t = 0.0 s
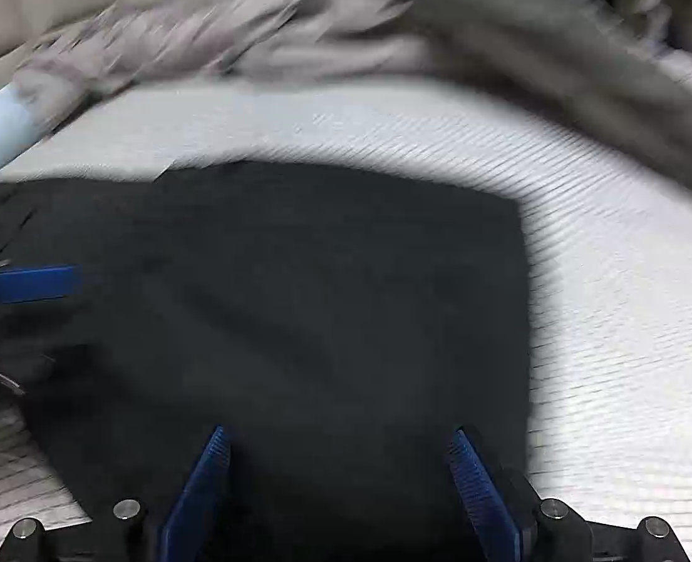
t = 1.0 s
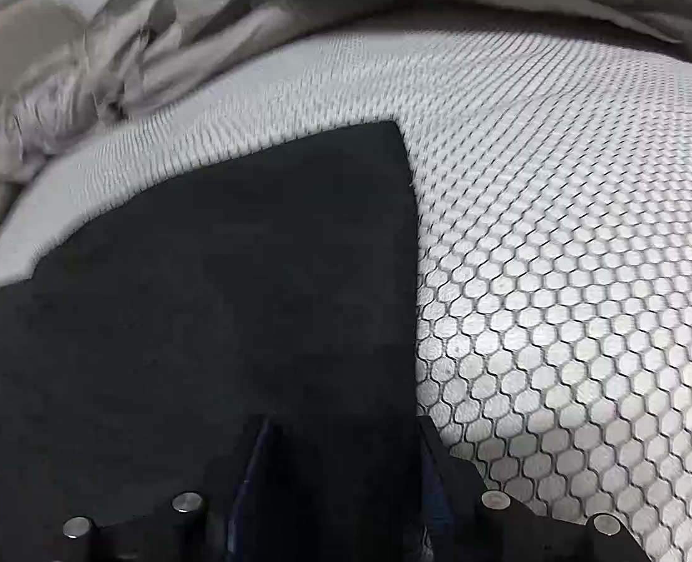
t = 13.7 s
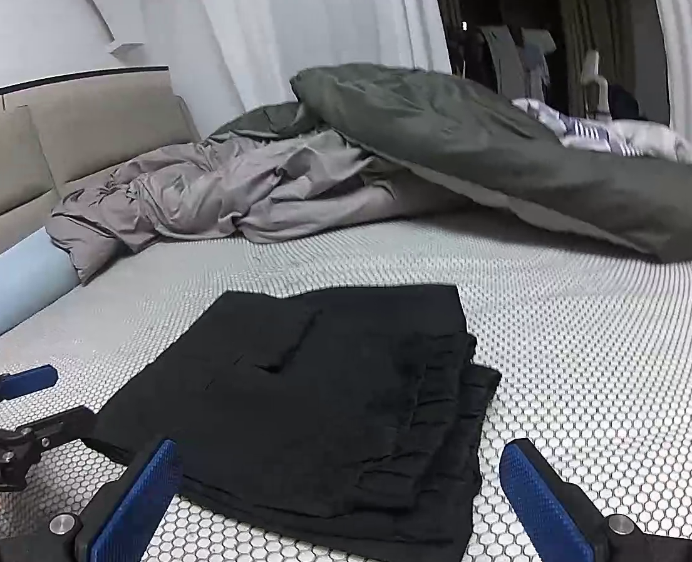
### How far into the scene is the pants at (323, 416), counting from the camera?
Approx. 26.4 cm

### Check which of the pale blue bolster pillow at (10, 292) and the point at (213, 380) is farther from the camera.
The pale blue bolster pillow at (10, 292)

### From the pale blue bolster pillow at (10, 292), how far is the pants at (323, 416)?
Approx. 88.2 cm

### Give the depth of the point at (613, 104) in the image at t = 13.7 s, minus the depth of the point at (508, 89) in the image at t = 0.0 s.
143.7 cm

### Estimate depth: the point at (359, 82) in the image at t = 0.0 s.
Approx. 58.1 cm

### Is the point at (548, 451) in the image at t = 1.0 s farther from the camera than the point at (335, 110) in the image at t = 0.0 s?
No

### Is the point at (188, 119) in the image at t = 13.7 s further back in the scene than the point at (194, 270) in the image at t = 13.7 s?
Yes

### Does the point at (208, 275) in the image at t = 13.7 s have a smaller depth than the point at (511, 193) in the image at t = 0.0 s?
No

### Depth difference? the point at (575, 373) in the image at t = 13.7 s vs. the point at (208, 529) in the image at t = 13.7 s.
Approx. 10.5 cm

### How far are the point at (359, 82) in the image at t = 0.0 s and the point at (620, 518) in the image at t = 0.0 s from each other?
Approx. 64.9 cm

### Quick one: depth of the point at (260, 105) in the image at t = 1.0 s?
Approx. 34.9 cm

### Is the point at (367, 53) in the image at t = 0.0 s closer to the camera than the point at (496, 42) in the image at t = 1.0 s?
No

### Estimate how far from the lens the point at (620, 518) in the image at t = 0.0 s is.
Approx. 12.2 cm

